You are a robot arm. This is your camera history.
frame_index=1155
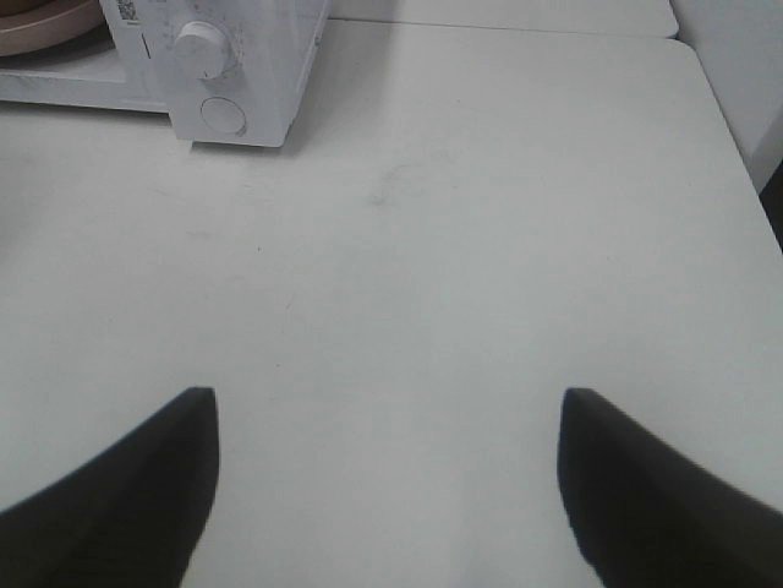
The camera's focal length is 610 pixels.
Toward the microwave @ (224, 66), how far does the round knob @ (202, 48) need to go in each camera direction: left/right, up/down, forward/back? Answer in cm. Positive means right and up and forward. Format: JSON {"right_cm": 1.2, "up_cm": -0.8, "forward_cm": 1.3}
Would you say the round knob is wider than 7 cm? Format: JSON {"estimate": false}
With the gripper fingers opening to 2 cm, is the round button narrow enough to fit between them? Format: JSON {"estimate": false}
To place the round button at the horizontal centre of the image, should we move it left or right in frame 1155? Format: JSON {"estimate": "right"}
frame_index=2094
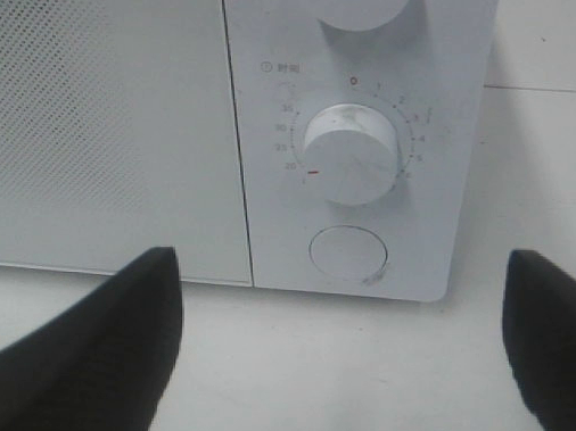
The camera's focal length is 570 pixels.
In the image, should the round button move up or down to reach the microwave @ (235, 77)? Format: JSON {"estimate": "up"}
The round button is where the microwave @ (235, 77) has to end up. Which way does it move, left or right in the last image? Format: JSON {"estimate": "right"}
